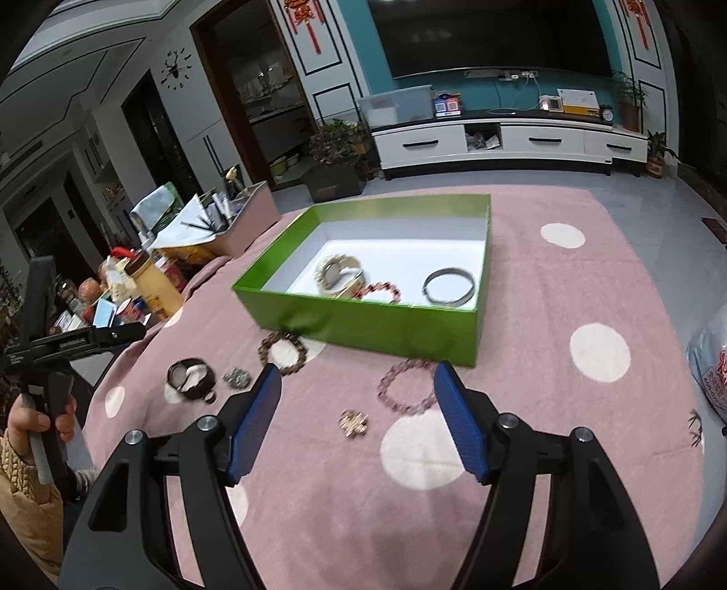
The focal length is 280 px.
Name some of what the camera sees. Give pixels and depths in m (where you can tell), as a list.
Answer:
- pale watch (339, 272): 0.379 m
- plastic bag (711, 359)
- green box (364, 325): 0.249 m
- pink bead bracelet (407, 386)
- red bead bracelet (380, 291)
- silver bangle (449, 286)

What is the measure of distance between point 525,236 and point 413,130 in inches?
60.50

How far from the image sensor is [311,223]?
43.7 centimetres

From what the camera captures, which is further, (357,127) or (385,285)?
(357,127)

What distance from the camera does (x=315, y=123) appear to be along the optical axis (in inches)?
76.76

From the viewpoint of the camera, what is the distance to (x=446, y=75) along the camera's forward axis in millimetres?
1426

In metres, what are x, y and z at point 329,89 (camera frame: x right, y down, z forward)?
(-0.233, -1.572, 1.707)

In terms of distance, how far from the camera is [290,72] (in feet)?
9.703

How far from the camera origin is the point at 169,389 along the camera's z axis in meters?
0.316

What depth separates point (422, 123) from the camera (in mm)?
1486

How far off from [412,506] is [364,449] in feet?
0.213

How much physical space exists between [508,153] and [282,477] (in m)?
1.919

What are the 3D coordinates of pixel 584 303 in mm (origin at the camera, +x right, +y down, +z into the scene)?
(244, 9, 232)

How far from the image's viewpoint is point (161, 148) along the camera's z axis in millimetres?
2806

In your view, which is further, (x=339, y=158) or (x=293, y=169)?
(x=293, y=169)

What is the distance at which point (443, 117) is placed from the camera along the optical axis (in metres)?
1.446

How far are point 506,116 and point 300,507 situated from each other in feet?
6.331

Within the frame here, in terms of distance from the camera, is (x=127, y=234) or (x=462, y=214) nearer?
(x=462, y=214)
